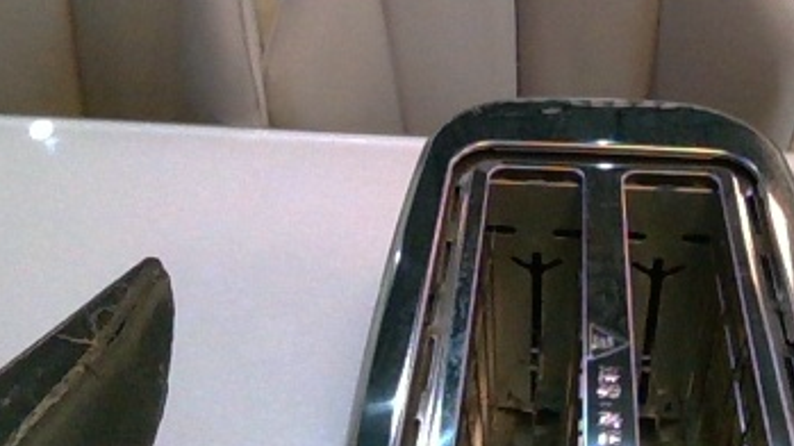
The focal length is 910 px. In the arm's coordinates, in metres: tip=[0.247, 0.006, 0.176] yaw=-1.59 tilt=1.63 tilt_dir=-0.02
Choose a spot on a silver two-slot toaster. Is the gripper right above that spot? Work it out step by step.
Silver two-slot toaster: at (617, 369)
Going straight down, the gripper lands: below the picture
Offset right in the picture ≈ 0.034 m
Offset up in the picture ≈ 0.130 m
Picture right, in the arm's axes = (cos(yaw), sin(yaw)) = (cos(-1.59), sin(-1.59)) = (-0.019, -1.000)
Picture up, in the arm's axes = (-sin(yaw), cos(yaw)) = (1.000, -0.019)
Move = offset right × picture right + offset up × picture up = 0.034 × (-0.019, -1.000) + 0.130 × (1.000, -0.019) = (0.129, -0.036) m
New position = tip + move = (0.247, 0.006) + (0.129, -0.036) = (0.376, -0.030) m
Distance to move = √(0.129² + (-0.036)²) = 0.134 m
Lined up (within 0.02 m)? 0.134 ≥ 0.02, so no
